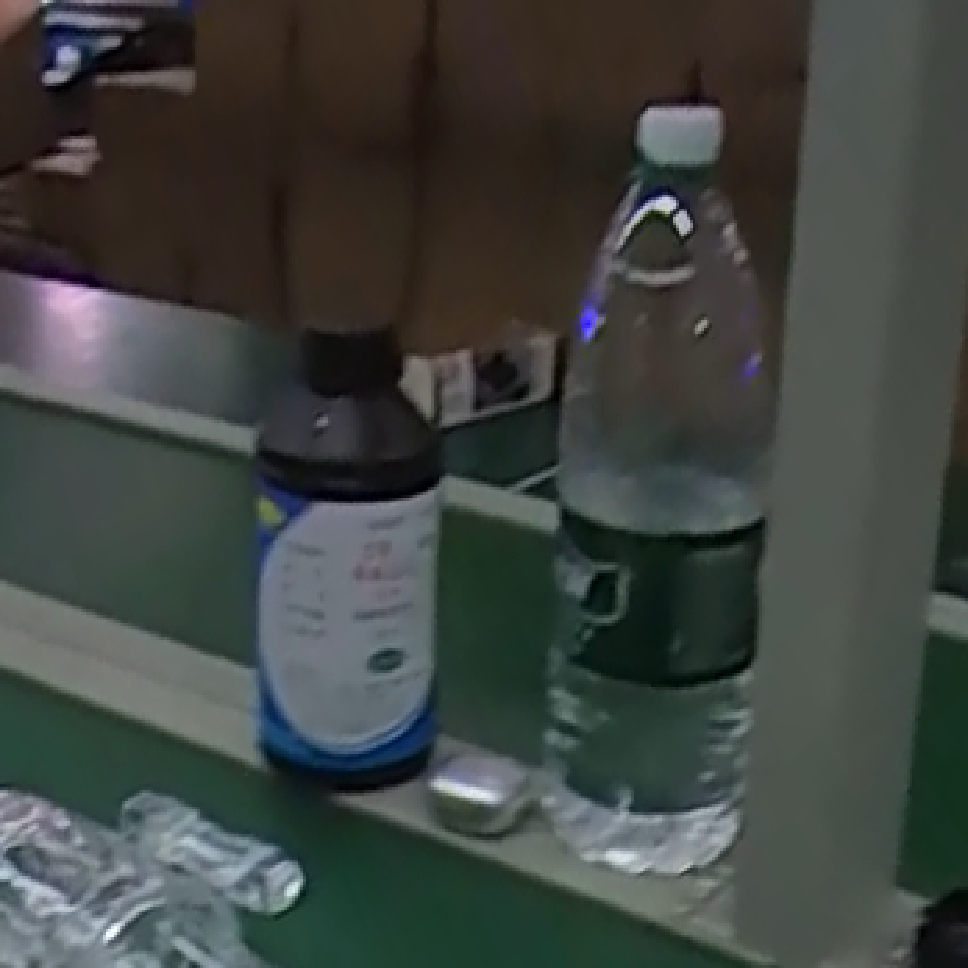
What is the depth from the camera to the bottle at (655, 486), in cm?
73.8
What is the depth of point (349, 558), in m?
0.776
